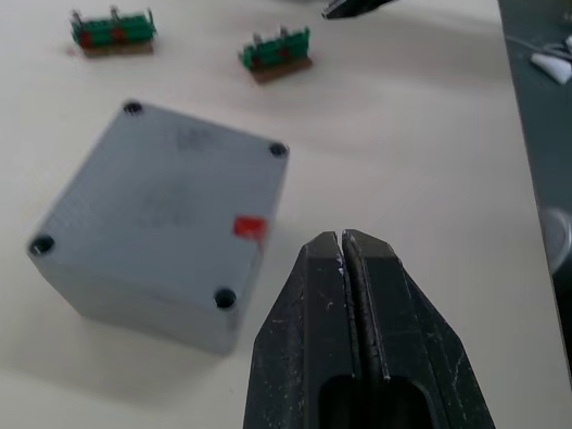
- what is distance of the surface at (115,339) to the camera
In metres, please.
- 0.175 m
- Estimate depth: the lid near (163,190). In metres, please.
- 0.151 m
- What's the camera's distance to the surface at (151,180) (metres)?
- 0.153 m
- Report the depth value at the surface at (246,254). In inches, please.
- 5.6 in
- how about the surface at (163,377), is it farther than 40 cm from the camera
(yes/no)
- No
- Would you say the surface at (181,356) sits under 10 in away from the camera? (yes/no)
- Yes
